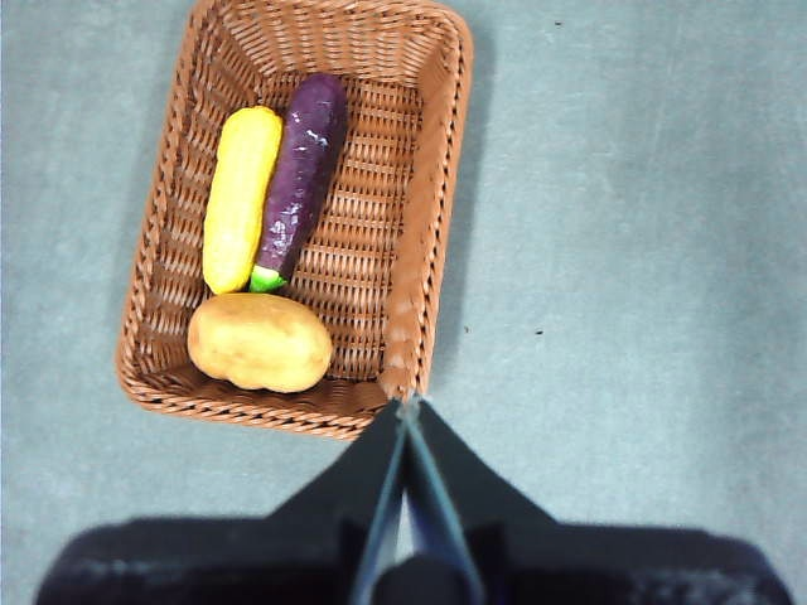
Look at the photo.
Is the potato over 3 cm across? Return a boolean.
true
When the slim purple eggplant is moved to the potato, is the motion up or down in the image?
down
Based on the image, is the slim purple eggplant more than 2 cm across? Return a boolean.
true
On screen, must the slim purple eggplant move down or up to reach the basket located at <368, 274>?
down
